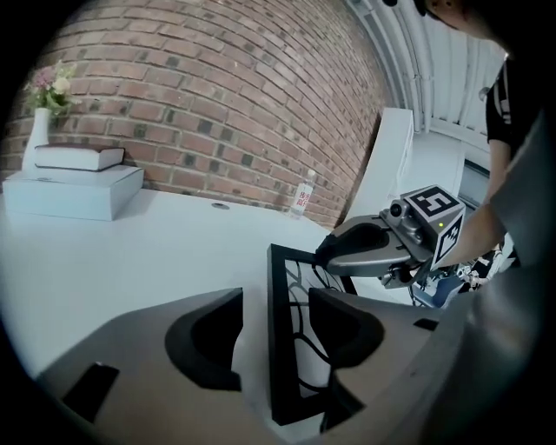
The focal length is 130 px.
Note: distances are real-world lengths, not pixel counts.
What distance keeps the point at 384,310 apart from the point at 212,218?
33.9cm

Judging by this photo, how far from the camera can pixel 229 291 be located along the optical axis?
79mm

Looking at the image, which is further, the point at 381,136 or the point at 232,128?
the point at 381,136

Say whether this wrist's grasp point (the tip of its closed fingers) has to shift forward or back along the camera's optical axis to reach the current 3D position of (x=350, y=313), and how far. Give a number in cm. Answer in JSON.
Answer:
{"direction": "back", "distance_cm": 5.7}

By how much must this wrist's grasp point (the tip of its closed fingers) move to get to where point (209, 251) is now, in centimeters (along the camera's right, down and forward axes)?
(-11.7, -0.5, 8.4)

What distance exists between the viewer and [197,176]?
15.49 inches

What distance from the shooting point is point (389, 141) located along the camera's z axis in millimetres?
781

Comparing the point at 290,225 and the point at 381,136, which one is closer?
the point at 290,225

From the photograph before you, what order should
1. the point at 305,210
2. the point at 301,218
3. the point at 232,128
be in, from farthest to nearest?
the point at 305,210, the point at 301,218, the point at 232,128

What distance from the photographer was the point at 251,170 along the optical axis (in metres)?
0.497

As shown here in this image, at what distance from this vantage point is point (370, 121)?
0.815 m

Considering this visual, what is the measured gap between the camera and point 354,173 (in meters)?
0.986

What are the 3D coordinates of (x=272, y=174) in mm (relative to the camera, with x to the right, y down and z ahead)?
(-24, -209, 560)

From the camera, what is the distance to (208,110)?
31.2cm

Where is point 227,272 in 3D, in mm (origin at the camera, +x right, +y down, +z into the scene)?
(-70, 71, 169)

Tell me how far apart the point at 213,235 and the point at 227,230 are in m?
0.042

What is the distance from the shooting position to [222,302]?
6.4 cm

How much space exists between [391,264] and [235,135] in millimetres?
530

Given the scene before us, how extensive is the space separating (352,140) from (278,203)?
0.735 meters

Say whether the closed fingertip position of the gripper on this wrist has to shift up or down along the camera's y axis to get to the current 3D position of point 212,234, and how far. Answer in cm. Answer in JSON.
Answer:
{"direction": "up", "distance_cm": 2.8}

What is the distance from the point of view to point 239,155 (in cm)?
44.2

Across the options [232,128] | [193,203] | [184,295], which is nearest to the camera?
[184,295]

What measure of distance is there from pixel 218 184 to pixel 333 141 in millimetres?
687

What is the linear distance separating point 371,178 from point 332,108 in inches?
25.57

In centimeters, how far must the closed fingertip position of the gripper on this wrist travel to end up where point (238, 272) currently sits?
9.5

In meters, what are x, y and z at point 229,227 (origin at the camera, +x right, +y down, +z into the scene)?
(-0.113, 0.014, 0.298)
